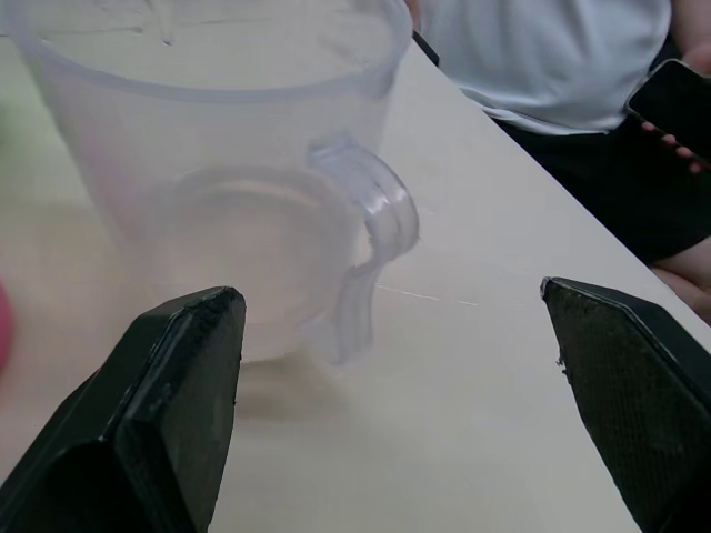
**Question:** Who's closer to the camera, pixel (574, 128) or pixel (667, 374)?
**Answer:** Pixel (667, 374)

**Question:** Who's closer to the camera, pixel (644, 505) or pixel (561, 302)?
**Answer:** Pixel (644, 505)

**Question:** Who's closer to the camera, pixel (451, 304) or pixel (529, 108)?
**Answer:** Pixel (451, 304)

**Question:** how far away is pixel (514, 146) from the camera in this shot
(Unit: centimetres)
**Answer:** Around 27.4 centimetres

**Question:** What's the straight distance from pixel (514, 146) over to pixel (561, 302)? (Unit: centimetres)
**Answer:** Around 20.6 centimetres

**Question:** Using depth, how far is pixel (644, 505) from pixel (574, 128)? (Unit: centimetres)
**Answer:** Around 85.0 centimetres

